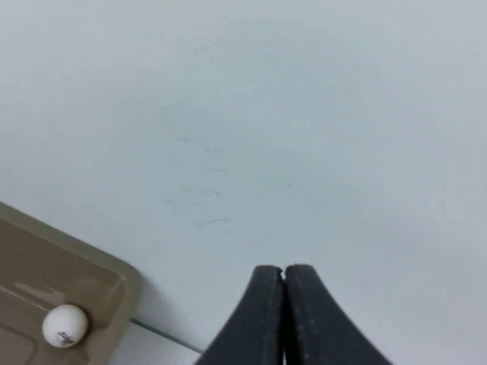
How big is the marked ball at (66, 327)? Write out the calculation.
True size ≈ 4.0 cm
Endpoints: (50, 311), (79, 340)
Size in the image = sqrt((79 - 50)^2 + (340 - 311)^2) = 41 px
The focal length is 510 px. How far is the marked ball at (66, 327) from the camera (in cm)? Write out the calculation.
Distance from the camera = focal length * true size / size in the image = 510 * 4.0 / 41 = 49.8 cm
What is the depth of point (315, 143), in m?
0.294
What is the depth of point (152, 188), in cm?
37.3
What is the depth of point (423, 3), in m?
0.222
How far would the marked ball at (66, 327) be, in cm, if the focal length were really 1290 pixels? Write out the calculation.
Distance from the camera = focal length * true size / size in the image = 1290 * 4.0 / 41 = 125.9 cm
